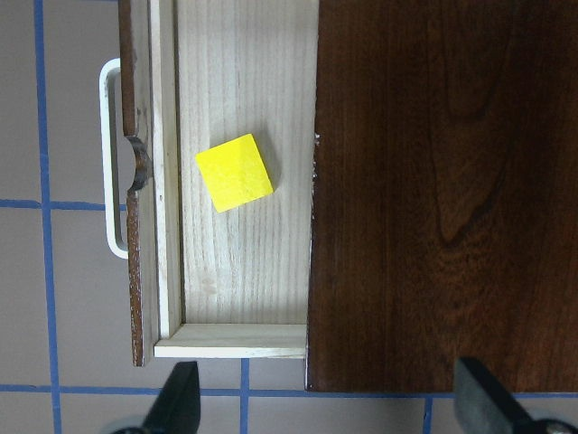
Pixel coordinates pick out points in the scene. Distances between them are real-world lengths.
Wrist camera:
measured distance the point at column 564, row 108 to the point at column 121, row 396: 56.9 centimetres.
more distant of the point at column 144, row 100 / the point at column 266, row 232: The point at column 266, row 232.
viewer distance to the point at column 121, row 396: 54.0 centimetres.
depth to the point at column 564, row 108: 29.4 centimetres.
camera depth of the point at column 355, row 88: 28.8 centimetres.
